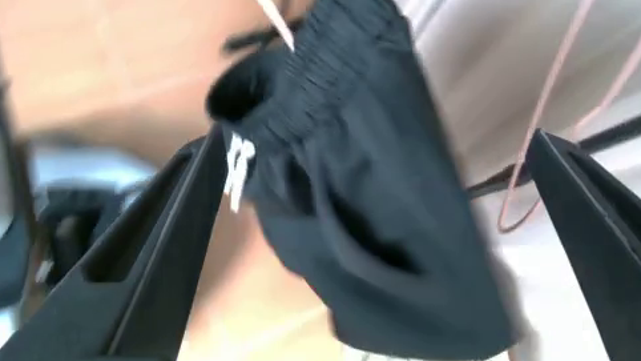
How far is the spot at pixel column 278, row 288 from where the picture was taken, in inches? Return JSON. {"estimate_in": 51.3}
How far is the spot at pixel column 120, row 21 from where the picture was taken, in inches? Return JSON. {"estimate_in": 54.7}
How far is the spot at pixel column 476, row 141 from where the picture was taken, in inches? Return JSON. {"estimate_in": 49.1}
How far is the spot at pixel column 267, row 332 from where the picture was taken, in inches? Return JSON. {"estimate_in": 50.2}
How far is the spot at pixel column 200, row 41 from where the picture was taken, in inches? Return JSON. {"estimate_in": 56.0}
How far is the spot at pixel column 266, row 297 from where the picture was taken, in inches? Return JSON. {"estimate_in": 50.9}
